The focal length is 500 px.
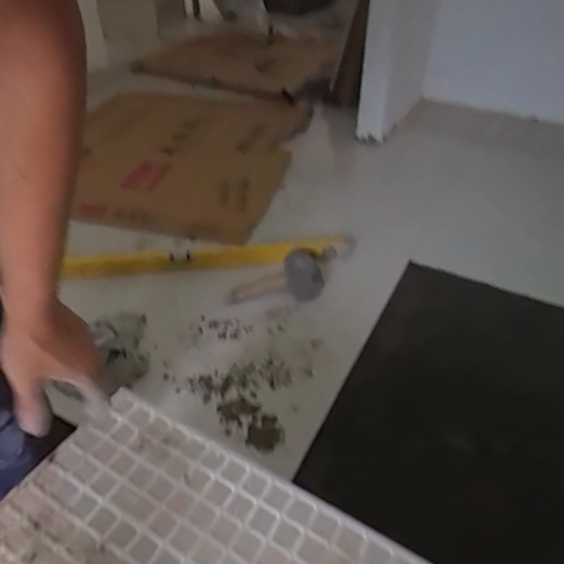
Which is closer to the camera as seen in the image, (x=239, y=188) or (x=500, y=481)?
(x=500, y=481)

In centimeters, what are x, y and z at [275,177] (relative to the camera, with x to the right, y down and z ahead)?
(-2.0, -34.0, 160.9)

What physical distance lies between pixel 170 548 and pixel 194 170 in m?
1.453

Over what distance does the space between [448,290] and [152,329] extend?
2.534 feet

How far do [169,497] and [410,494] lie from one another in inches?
29.42

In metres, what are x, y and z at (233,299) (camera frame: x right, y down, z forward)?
(-0.116, 0.041, 1.191)

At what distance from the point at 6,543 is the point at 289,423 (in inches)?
21.10

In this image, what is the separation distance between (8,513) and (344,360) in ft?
2.212

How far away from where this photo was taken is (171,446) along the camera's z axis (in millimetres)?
571

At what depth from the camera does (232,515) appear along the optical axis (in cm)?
51.4

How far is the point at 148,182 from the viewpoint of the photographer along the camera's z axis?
177.1cm

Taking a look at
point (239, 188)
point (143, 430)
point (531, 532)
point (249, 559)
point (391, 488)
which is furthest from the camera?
point (239, 188)

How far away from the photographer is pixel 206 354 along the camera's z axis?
1092 millimetres

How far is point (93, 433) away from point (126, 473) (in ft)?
0.241

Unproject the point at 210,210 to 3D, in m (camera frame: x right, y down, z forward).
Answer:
(-0.232, -0.232, 1.605)

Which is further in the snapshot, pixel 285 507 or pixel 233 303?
pixel 233 303

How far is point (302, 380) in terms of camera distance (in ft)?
3.382

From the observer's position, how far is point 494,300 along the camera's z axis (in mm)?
1271

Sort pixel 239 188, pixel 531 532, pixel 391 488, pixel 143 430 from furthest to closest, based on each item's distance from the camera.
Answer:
pixel 239 188, pixel 391 488, pixel 531 532, pixel 143 430

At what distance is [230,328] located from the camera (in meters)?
1.127

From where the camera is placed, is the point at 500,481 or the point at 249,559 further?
the point at 500,481

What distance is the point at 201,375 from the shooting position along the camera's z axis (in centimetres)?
104.5

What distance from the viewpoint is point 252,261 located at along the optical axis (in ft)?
4.184
